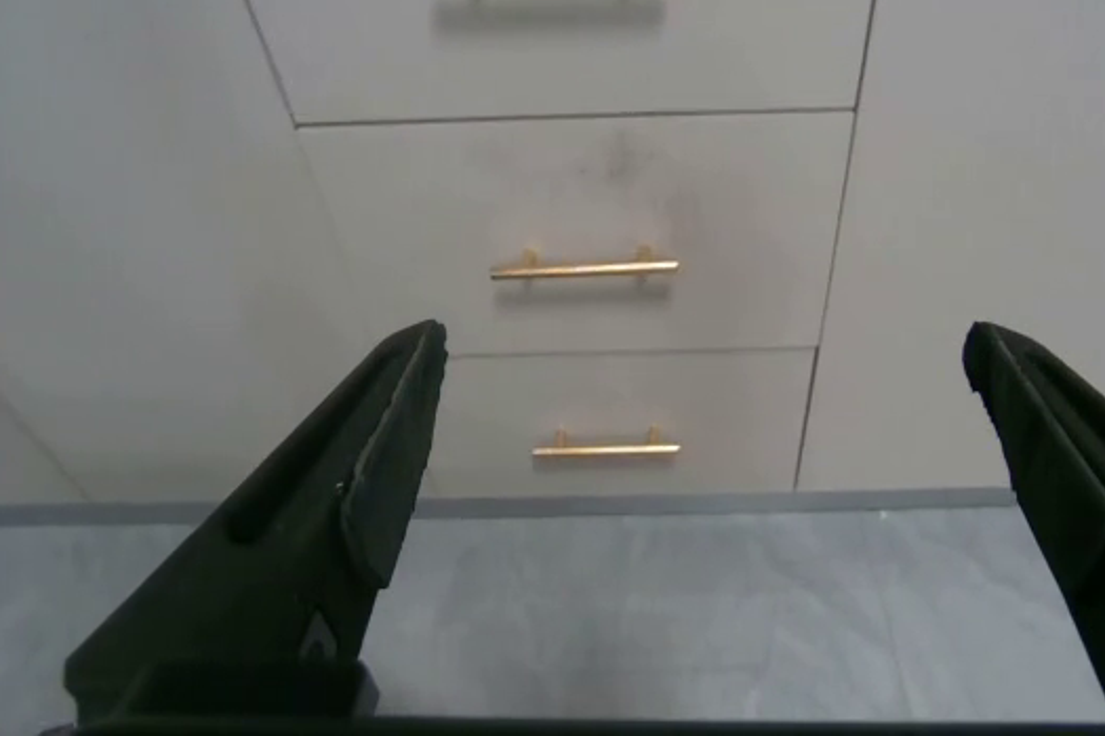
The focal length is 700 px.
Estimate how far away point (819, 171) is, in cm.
50.8
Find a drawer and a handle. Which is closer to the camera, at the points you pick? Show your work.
Drawer: pixel (701, 188), depth: about 51.9 cm
Handle: pixel (655, 448), depth: about 69.1 cm
Comparison: 51.9 < 69.1
Answer: drawer
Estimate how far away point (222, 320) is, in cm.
62.3
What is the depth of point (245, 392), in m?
0.689
